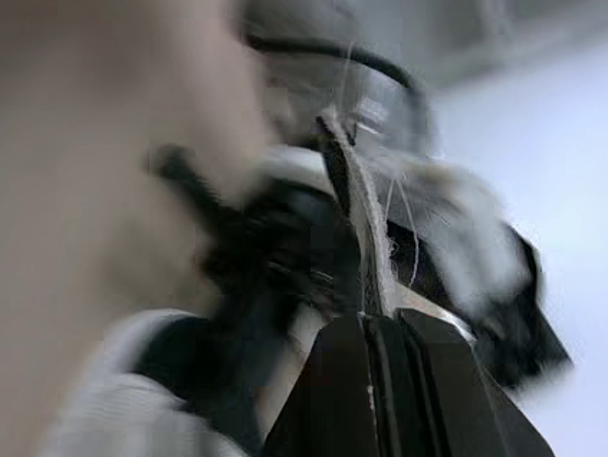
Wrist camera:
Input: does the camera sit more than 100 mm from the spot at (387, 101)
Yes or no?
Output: yes
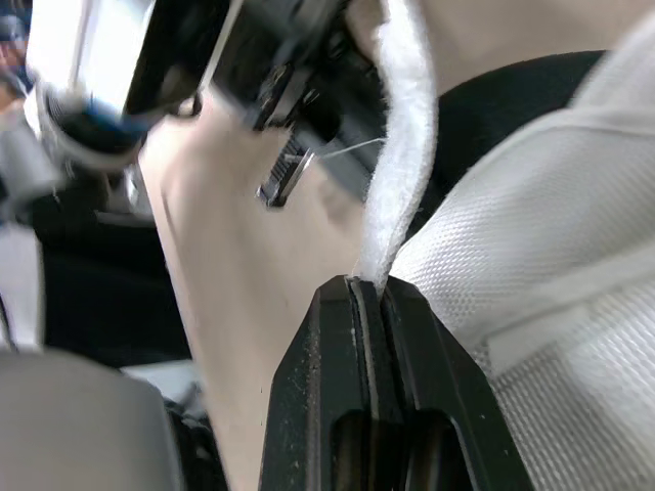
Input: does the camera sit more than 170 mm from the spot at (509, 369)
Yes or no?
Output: no
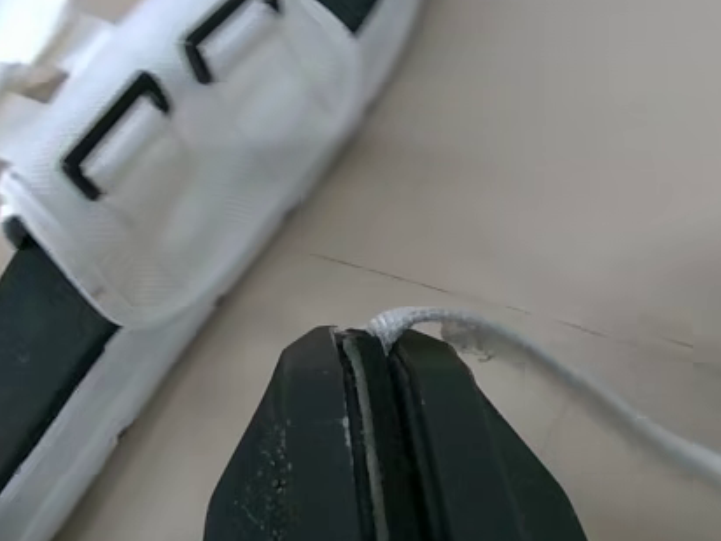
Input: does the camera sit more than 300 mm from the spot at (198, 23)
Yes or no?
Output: no
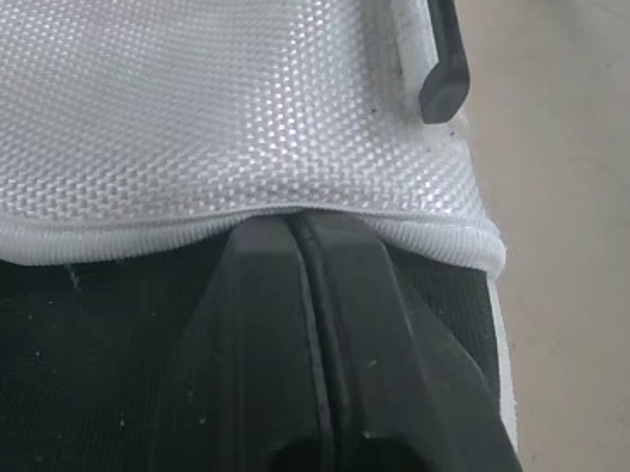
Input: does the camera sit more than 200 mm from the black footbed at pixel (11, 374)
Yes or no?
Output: no
